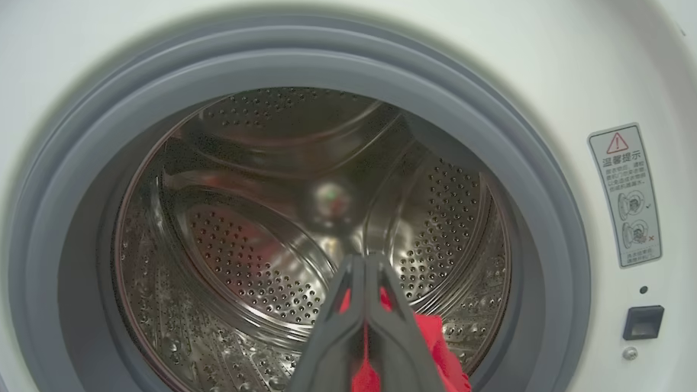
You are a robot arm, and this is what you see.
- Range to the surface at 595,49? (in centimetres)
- The camera is 14.5 cm from the surface at 595,49.
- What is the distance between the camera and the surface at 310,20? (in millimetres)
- Approximately 152 mm.
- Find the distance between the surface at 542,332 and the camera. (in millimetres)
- The surface at 542,332 sits about 195 mm away.
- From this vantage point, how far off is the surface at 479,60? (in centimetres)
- Looks like 15.3 cm.
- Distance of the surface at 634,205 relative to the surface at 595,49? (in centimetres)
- ~7.4 cm
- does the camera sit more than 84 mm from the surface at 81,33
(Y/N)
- Y
